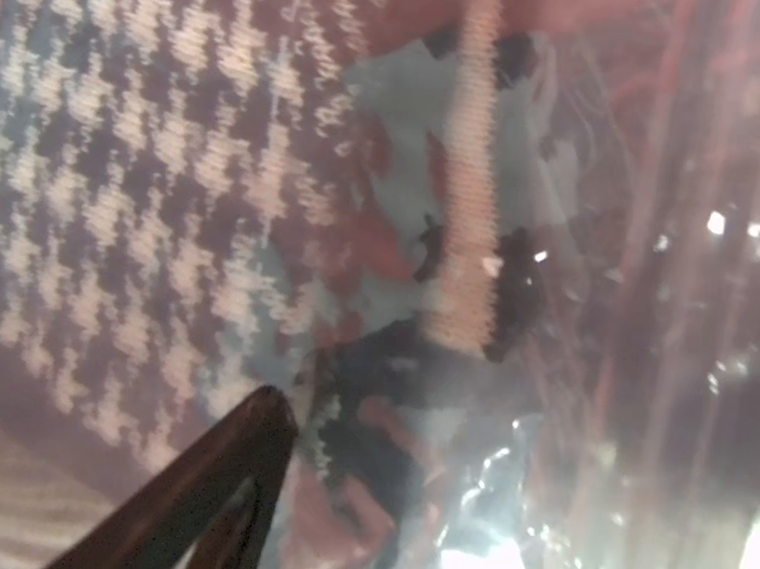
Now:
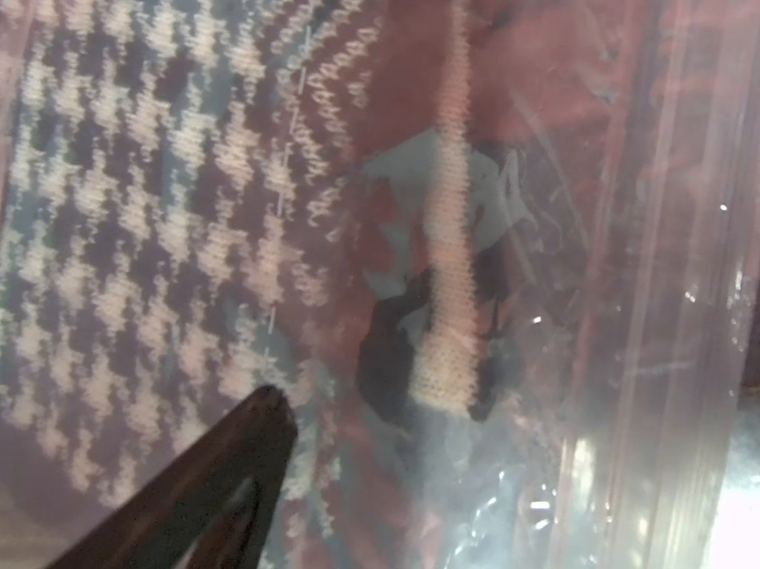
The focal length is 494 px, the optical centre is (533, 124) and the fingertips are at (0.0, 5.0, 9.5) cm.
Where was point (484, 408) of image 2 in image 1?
[501, 348]
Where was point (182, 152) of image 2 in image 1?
[183, 54]
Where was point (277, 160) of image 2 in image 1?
[285, 62]
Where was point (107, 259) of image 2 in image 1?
[100, 169]
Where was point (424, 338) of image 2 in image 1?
[437, 267]
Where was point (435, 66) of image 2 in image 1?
out of view
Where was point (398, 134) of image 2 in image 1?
[420, 31]
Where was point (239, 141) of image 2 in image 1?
[245, 41]
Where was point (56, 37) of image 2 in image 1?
out of view
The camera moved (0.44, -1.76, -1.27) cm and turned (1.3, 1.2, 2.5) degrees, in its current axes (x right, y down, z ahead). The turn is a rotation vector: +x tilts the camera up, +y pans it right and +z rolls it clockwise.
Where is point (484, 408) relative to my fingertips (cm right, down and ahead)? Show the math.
In image 1: (501, 348)
Lens distortion: small, but non-square pixels can throw off triangulation
Depth ≈ 12.6 cm
Right of the camera ≈ -1.2 cm
Down from the camera ≈ 6.8 cm
From the fingertips = (right, down, depth) - fingertips = (-1.2, 6.8, 12.6) - (0.0, 5.0, 9.5) = (-1.2, 1.8, 3.1) cm
If I closed now, would that point be between the fingertips? no
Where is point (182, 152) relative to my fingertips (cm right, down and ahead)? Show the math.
In image 1: (183, 54)
Lens distortion: small, but non-square pixels can throw off triangulation
Depth ≈ 13.6 cm
Right of the camera = (x - centre x) * depth / focal length = (182 - 533) * 13.6 / 494 = -9.7 cm
Down from the camera = (y - centre y) * depth / focal length = (152 - 124) * 13.6 / 494 = 0.8 cm
From the fingertips = (right, down, depth) - fingertips = (-9.7, 0.8, 13.6) - (0.0, 5.0, 9.5) = (-9.7, -4.2, 4.1) cm
If I closed now, would that point be between the fingertips? no
